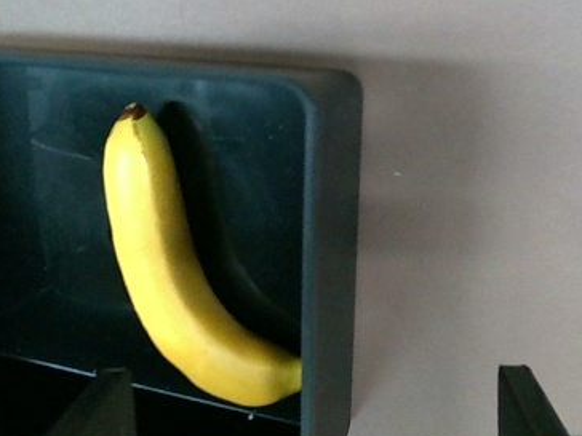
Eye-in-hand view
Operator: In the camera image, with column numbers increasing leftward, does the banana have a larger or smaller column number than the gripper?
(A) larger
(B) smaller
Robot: A
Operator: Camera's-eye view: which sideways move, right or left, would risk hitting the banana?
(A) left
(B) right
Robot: A
